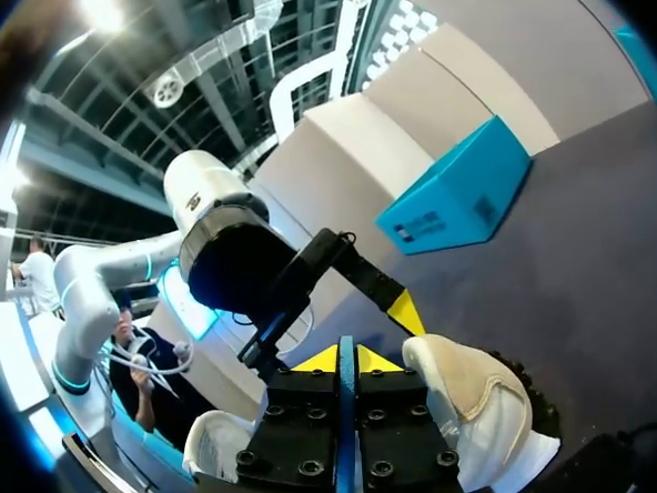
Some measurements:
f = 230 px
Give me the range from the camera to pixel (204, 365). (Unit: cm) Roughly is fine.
Approx. 177 cm.

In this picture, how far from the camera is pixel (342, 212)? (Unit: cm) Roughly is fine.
Approx. 183 cm.

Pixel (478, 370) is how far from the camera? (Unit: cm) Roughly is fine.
Approx. 7 cm.

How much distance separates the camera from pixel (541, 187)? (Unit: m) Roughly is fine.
Approx. 0.28 m.

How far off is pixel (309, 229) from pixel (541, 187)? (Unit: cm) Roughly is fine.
Approx. 176 cm.

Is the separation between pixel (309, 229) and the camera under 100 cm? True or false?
False.

